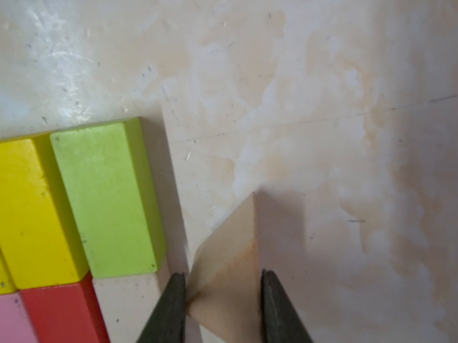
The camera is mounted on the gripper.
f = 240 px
Question: Need the green block's length. I need it in meters.
Answer: 0.062

Question: i need the depth for the green block
I need it in meters.
Answer: 0.096

